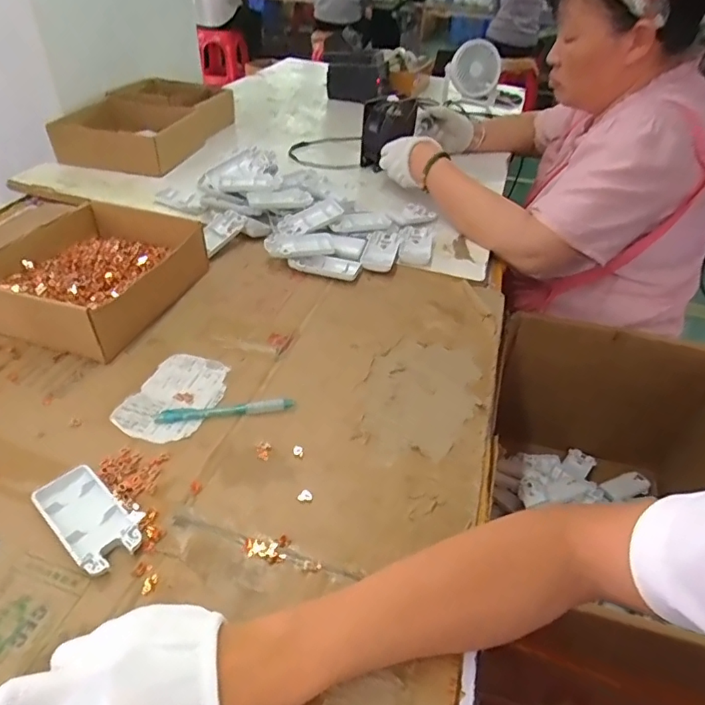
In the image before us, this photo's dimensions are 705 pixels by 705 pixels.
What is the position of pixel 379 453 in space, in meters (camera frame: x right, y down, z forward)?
(0.025, 0.094, 0.475)

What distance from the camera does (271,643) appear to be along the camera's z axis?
302 millimetres

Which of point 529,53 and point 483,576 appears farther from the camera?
point 529,53

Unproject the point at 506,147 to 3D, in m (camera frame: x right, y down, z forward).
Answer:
(0.377, -0.503, 1.249)

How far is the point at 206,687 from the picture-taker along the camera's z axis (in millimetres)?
267

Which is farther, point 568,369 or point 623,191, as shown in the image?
point 568,369

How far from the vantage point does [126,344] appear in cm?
55.1

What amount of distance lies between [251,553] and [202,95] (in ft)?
3.372

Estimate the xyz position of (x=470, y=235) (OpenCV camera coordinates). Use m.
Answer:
(0.183, -0.182, 0.790)

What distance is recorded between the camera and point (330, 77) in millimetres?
1254

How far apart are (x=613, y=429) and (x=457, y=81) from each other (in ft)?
3.030

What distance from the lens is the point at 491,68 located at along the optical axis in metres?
1.212

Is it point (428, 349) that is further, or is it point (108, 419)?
point (428, 349)

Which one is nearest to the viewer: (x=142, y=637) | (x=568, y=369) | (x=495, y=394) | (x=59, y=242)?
(x=142, y=637)

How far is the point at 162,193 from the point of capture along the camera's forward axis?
78.2cm

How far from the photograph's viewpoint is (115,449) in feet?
1.487

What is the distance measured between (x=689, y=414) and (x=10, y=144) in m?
1.328

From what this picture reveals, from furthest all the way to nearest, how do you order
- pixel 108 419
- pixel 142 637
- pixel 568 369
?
pixel 568 369 → pixel 108 419 → pixel 142 637

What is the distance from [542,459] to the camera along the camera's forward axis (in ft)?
2.977

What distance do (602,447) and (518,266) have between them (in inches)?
16.53

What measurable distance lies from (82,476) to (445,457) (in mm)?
312

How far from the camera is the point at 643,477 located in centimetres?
90.7

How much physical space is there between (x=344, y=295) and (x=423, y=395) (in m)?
0.186
